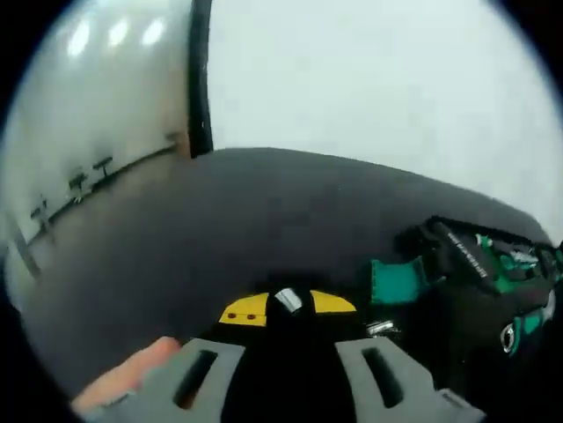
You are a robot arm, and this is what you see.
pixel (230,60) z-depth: 0.36m
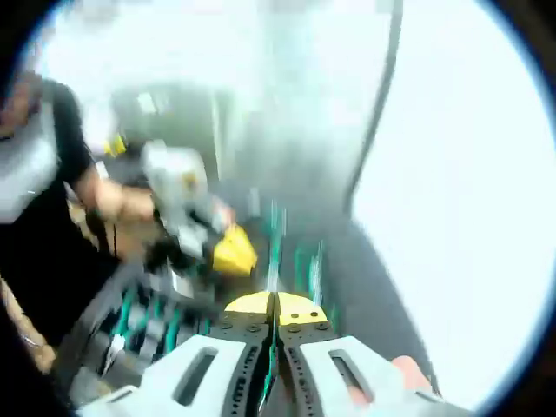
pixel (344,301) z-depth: 0.32m
